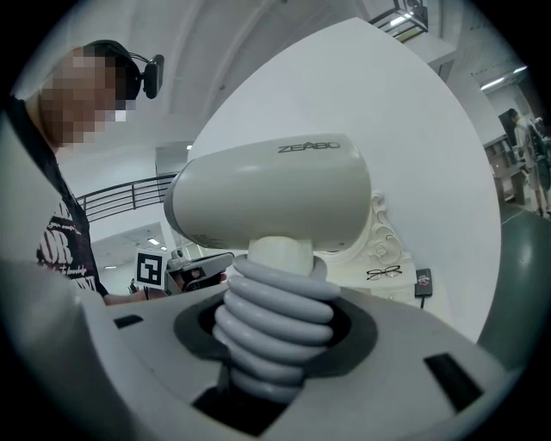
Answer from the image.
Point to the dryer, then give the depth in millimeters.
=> column 276, row 194, 76 millimetres
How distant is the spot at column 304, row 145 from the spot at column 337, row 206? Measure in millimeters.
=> 45
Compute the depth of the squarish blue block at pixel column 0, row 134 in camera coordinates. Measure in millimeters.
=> Not found
